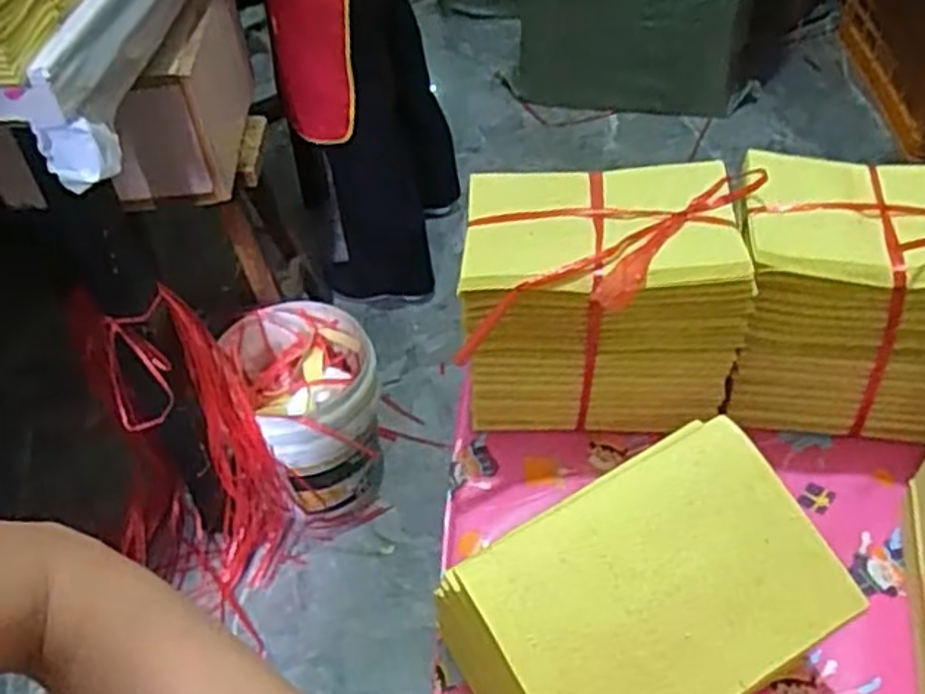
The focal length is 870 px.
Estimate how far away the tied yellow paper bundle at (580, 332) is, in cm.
55.9
